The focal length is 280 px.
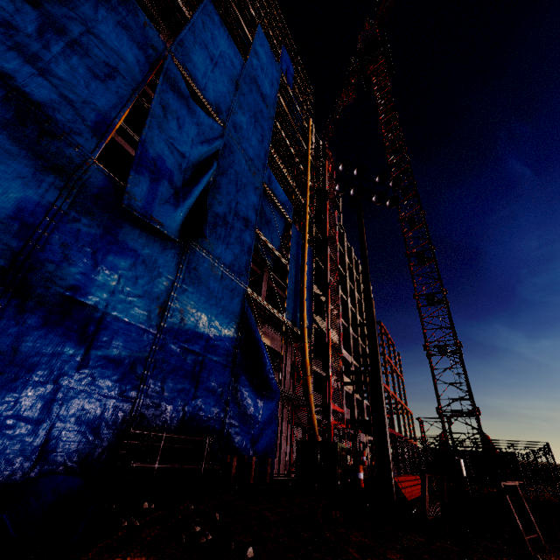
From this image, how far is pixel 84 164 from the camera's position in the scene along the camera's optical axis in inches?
317

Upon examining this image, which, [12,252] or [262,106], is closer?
[12,252]

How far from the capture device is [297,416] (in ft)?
59.7

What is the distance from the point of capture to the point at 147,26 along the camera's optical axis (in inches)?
456

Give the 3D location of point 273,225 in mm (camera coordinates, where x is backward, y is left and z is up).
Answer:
(-19219, 450, 3754)

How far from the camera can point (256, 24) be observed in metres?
24.0

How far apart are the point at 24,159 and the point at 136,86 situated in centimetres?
569

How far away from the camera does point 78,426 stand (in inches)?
261

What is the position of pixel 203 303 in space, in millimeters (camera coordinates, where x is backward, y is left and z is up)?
(-11125, 3042, -921)

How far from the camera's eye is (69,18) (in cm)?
859

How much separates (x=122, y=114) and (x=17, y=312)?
7.26 metres

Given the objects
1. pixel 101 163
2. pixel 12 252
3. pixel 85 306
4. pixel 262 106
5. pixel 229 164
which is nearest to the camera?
pixel 12 252

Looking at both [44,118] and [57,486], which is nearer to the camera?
[57,486]

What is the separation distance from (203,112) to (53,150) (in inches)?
309

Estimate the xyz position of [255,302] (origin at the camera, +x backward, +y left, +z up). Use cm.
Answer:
(-1545, 138, -123)

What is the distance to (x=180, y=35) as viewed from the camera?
44.3ft

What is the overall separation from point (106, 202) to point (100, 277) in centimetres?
236

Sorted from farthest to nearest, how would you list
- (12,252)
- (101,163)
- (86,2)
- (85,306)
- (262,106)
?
1. (262,106)
2. (101,163)
3. (86,2)
4. (85,306)
5. (12,252)

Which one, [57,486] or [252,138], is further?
[252,138]

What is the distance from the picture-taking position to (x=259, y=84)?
21062 mm

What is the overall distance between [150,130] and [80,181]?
356 cm

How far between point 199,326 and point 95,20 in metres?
11.0

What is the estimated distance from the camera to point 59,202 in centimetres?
728
